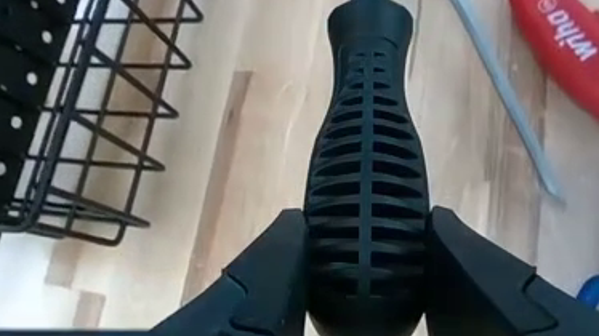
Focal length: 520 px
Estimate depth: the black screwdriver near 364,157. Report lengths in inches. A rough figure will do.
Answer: Around 4in.
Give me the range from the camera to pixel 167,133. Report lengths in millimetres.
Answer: Around 279mm.
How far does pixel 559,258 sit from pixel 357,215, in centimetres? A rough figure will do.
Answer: Around 12cm.
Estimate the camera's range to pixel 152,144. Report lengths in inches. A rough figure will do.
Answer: Around 11in.
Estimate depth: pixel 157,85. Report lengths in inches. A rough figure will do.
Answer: Around 11in.
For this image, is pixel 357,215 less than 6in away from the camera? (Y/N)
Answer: Y.
